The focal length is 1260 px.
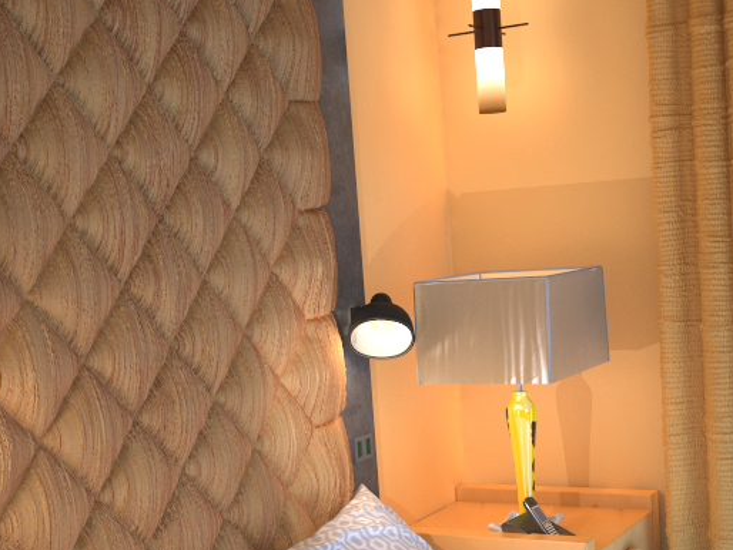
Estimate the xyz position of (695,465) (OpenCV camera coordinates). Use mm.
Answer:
(1007, 583, 3831)

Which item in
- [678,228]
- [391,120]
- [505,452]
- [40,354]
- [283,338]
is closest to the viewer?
[40,354]

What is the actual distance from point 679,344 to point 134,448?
1.80m

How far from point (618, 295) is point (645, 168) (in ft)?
1.35

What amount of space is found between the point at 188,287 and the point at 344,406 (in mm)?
800

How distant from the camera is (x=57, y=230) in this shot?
2586 millimetres

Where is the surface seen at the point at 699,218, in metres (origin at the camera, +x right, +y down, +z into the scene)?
(0.98, -0.16, 3.72)

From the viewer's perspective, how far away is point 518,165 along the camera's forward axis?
166 inches

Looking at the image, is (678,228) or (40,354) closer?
(40,354)

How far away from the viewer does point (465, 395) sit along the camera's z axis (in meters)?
4.37

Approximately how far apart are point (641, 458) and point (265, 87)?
5.82 ft

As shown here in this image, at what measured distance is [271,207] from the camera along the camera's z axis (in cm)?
324

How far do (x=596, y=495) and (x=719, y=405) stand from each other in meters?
0.56

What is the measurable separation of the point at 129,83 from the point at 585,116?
1.79m

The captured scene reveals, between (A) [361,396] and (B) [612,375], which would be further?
(B) [612,375]

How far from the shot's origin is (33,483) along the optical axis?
2496mm

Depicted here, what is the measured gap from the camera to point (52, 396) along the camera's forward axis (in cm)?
253

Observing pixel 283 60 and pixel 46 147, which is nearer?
pixel 46 147

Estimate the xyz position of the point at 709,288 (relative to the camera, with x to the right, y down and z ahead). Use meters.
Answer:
(1.01, 0.04, 3.71)

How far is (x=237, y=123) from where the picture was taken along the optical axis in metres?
3.15

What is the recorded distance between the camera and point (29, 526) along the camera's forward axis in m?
2.47

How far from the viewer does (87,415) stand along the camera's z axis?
2620 mm

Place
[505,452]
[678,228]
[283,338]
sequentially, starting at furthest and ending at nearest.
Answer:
[505,452] → [678,228] → [283,338]
